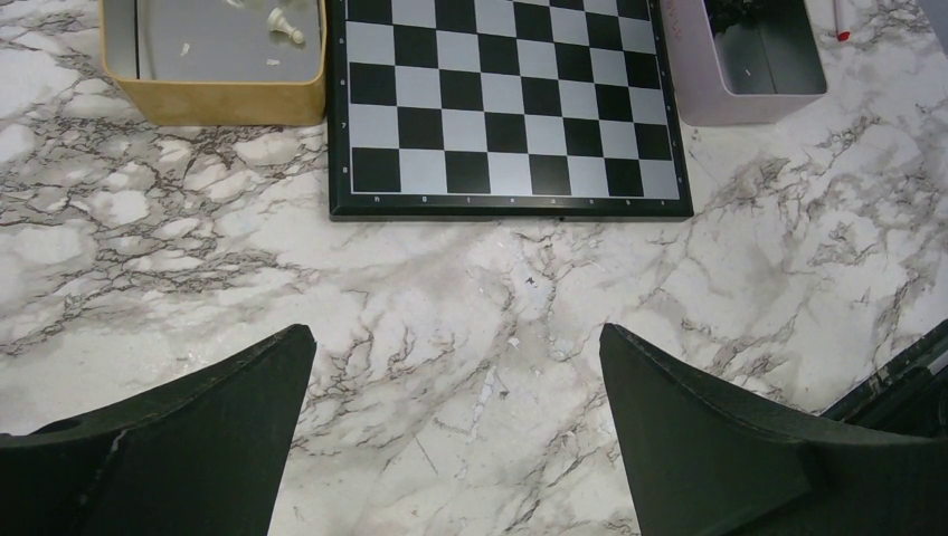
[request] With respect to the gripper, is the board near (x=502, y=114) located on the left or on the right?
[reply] right
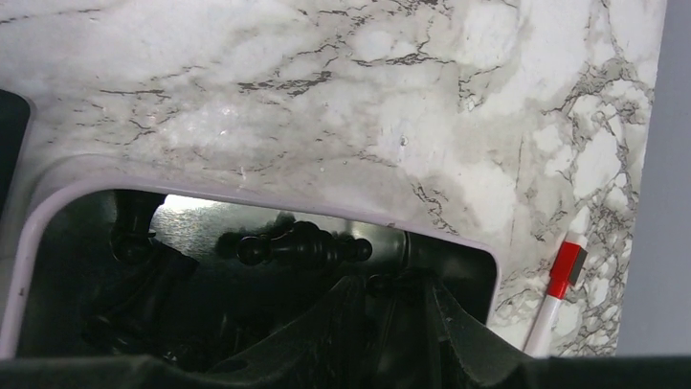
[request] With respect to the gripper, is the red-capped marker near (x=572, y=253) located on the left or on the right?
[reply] right
